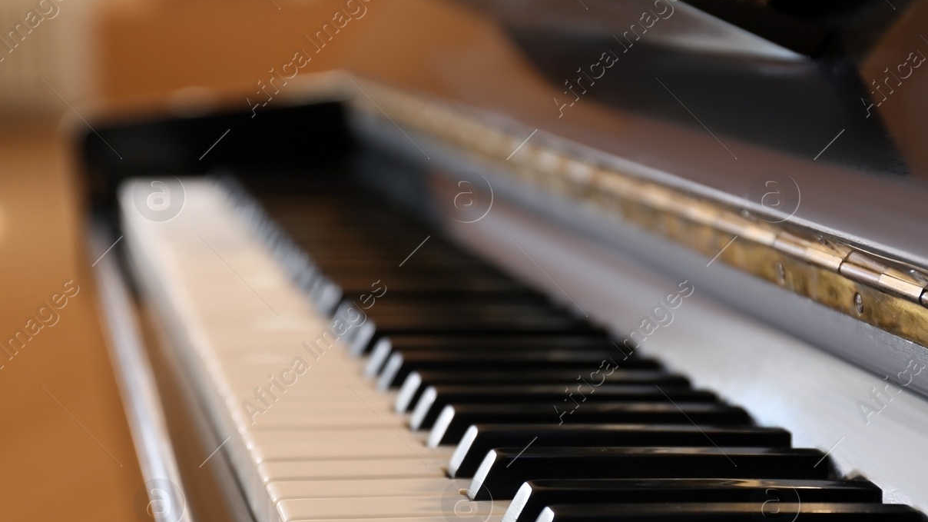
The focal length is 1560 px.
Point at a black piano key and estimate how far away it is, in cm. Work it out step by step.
Location: (677, 490)
Edge pixels: (512, 502), (876, 487)
Apparent span = √((876 − 512)² + (502 − 487)²) = 364 px
Actual span ≈ 8.4 cm
Distance from the camera = focal length × actual span / apparent span = 1560 × 8.4 / 364 = 36.0 cm
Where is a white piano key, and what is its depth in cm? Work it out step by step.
Location: (391, 509)
Edge pixels: (273, 514), (504, 509)
Apparent span = √((504 − 273)² + (514 − 509)²) = 231 px
Actual span ≈ 5.6 cm
Distance from the camera = focal length × actual span / apparent span = 1560 × 5.6 / 231 = 37.8 cm
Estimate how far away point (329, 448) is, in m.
0.415
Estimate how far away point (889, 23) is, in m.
0.394
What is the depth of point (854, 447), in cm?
37.1
